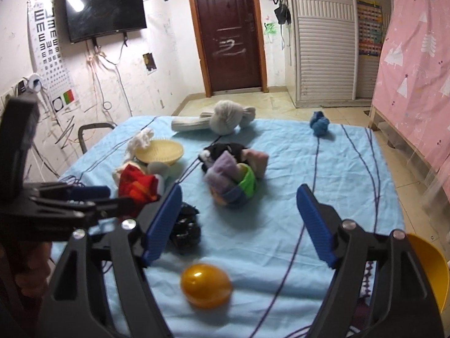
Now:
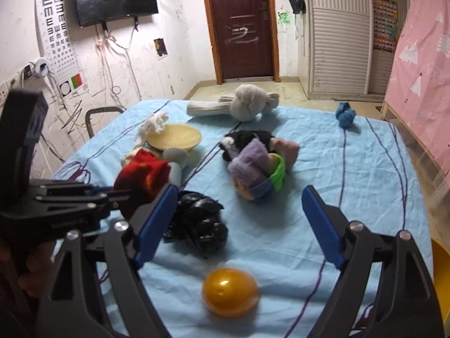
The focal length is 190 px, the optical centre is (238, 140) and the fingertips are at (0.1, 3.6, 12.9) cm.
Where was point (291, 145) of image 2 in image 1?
[261, 155]
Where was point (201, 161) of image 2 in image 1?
[183, 173]
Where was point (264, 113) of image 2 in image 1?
[242, 126]
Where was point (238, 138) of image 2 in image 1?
[213, 151]
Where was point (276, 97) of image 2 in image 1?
[253, 111]
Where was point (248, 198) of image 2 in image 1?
[223, 204]
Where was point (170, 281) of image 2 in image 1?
[156, 277]
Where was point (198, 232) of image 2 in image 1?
[175, 231]
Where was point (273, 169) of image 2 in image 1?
[242, 177]
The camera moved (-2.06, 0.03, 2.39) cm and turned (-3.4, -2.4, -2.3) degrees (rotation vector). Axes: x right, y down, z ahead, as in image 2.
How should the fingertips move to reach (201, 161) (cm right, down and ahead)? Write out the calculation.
Same point in image 1: (183, 173)
Lens distortion: too large to triangulate
Estimated depth ≈ 24.1 cm
Right of the camera ≈ -4.9 cm
Down from the camera ≈ 2.7 cm
Offset = (right, down, depth) - fingertips = (-4.9, 2.7, 24.1) - (0.1, 3.6, 12.9) = (-5.0, -0.9, 11.2) cm
Between the fingers? no
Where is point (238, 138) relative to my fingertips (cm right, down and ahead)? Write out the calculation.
Same point in image 1: (213, 151)
Lens distortion: small
With the camera's turn undone = (213, 151) rotated by (3.4, 2.4, 2.3) degrees = (221, 139)
Parallax in x = 221 - 238 = -17 px
Pixels from centre = 221 - 238 = -17 px
Depth = (focal length × move right - pixels from centre × move ahead) / parallax = (190 × (-2.06) - (-17) × 2.39) / (-17) = (-391.4 - (-40.63)) / (-17) = -350.77 / (-17) = 20.6 cm
Right of the camera = (x - centre x) × depth / focal length = (238 - 238) × 20.6 / 190 = 0.0 cm
Down from the camera = (y - centre y) × depth / focal length = (138 - 140) × 20.6 / 190 = -0.2 cm
Offset = (right, down, depth) - fingertips = (0.0, -0.2, 20.6) - (0.1, 3.6, 12.9) = (-0.1, -3.8, 7.7) cm
Between the fingers? no
